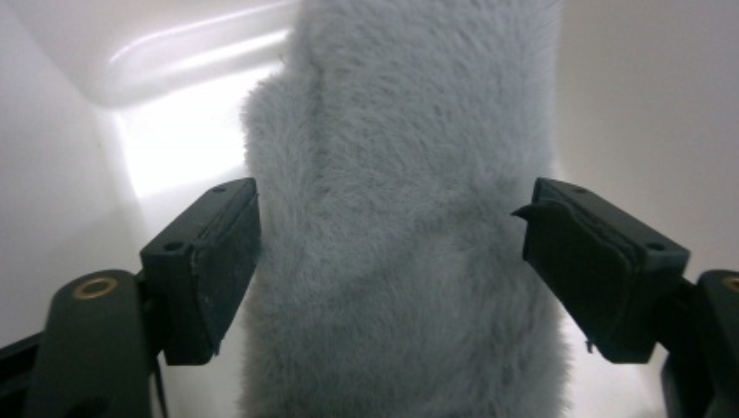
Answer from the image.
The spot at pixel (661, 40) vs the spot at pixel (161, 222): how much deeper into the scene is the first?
62 mm
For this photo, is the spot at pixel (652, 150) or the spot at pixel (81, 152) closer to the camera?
the spot at pixel (81, 152)
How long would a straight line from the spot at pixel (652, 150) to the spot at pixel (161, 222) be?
239 mm
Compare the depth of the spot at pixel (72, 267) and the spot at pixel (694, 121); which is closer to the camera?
the spot at pixel (72, 267)
